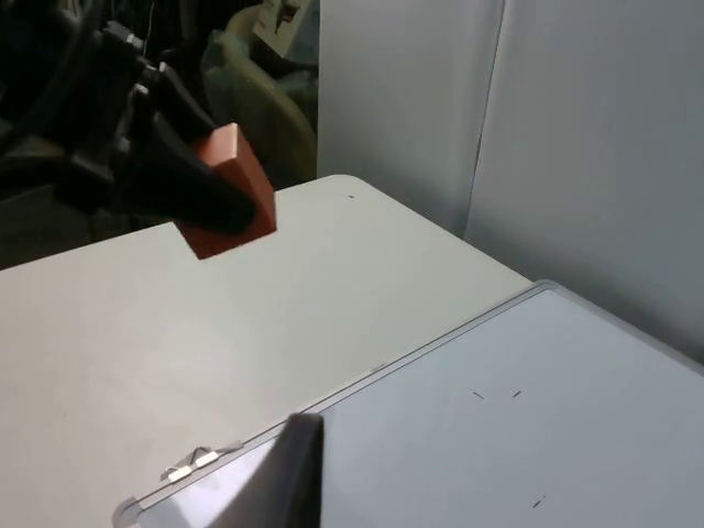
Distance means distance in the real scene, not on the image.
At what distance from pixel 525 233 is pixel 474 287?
13.3 centimetres

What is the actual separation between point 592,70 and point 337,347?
0.433 m

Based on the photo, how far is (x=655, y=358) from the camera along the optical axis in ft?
2.507

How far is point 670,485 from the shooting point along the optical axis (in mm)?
616

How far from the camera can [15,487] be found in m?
0.585

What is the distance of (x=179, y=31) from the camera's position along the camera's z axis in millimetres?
2545

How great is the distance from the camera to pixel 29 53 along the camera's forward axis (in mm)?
299

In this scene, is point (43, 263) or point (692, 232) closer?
point (692, 232)

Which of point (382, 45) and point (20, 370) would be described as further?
point (382, 45)

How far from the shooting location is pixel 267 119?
6.858 feet

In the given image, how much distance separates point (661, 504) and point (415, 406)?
0.236m

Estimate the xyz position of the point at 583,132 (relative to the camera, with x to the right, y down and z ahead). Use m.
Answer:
(0.281, -0.183, 0.817)

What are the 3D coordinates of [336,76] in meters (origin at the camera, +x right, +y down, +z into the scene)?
(-0.026, -0.364, 1.183)

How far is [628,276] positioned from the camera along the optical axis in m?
0.830

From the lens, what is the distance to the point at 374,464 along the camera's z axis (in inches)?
24.31

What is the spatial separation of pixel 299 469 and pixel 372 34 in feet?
3.488

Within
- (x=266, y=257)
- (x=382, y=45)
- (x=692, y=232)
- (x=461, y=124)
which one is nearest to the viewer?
(x=692, y=232)

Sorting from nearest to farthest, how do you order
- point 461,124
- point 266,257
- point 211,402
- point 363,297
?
point 211,402, point 363,297, point 266,257, point 461,124

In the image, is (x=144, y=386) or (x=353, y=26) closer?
(x=144, y=386)

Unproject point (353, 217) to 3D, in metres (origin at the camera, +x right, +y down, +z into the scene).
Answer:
(0.004, -0.101, 1.015)

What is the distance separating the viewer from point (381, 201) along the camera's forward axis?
1060mm

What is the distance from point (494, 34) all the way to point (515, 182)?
195mm

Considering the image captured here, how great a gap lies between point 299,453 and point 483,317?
73.5 cm
